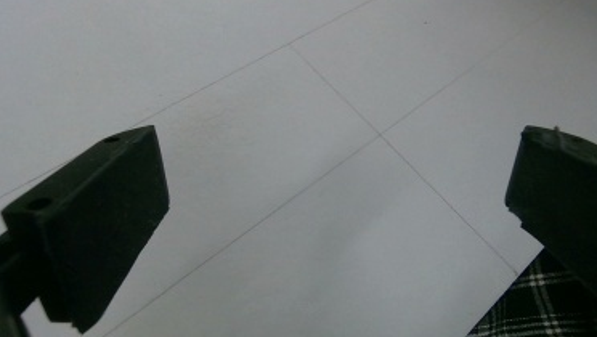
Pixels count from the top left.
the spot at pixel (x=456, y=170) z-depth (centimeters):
20.6
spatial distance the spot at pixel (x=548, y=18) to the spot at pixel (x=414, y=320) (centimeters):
26.2
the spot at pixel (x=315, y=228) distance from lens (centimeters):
18.6
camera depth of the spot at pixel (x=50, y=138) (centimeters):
20.4
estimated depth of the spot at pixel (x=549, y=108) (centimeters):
23.0
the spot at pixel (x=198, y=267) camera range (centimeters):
17.5
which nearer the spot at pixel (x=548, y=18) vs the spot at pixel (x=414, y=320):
spot at pixel (x=414, y=320)
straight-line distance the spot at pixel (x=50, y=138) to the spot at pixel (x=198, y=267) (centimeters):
11.6
